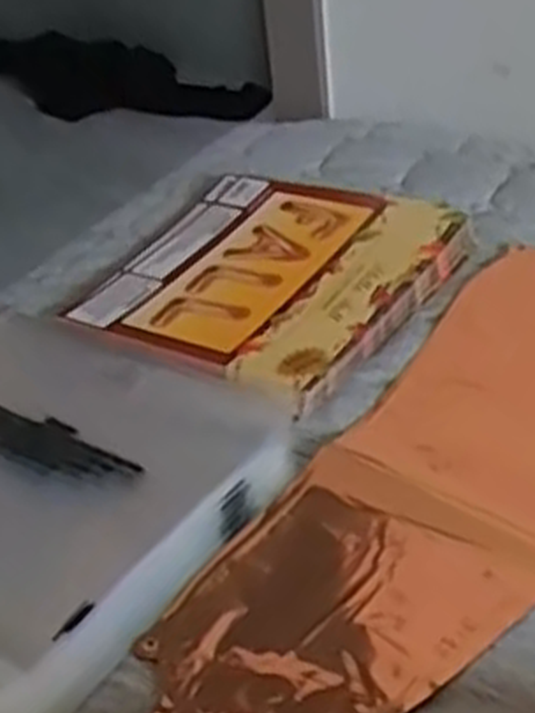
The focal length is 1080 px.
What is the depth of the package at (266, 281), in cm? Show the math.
Edges: (65, 317), (469, 231)
Physical size ≈ 24.8 cm
Size in the image = √((469 - 65)² + (317 - 231)²) = 413 px
Distance from the camera = focal length · physical size / size in the image = 1080 · 24.8 / 413 = 64.9 cm
